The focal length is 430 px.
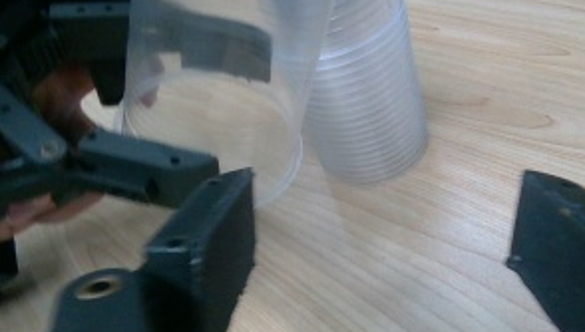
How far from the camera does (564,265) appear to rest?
7.6cm

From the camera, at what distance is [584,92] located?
24.1 centimetres

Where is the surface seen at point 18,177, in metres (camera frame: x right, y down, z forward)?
(-0.079, 0.004, 0.135)

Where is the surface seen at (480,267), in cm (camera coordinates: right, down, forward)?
(9.0, 4.8, 19.6)

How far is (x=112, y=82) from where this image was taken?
20.4cm

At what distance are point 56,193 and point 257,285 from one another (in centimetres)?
12.1

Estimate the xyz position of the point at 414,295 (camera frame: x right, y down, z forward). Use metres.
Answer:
(0.058, 0.062, 0.198)

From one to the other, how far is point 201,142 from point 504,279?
0.479 ft

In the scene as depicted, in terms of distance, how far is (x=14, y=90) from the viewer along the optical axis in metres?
0.161

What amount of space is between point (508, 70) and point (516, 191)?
101 mm

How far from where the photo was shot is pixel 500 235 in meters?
0.202

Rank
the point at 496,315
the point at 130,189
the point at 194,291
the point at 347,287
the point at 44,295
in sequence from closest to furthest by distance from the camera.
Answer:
1. the point at 194,291
2. the point at 130,189
3. the point at 496,315
4. the point at 347,287
5. the point at 44,295

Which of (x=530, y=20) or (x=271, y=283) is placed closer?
(x=271, y=283)

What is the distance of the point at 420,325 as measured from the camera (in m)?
0.189

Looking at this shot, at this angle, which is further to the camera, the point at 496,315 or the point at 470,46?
the point at 470,46

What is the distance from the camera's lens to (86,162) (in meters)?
0.138

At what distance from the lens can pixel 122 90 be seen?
207 mm

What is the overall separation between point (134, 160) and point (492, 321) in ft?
0.515

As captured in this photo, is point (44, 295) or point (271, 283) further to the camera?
point (44, 295)

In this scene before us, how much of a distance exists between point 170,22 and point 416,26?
257 mm

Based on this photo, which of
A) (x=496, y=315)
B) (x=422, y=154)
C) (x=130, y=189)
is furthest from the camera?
(x=422, y=154)

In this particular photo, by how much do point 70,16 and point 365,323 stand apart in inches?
7.00

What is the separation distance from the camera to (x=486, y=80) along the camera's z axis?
0.276m
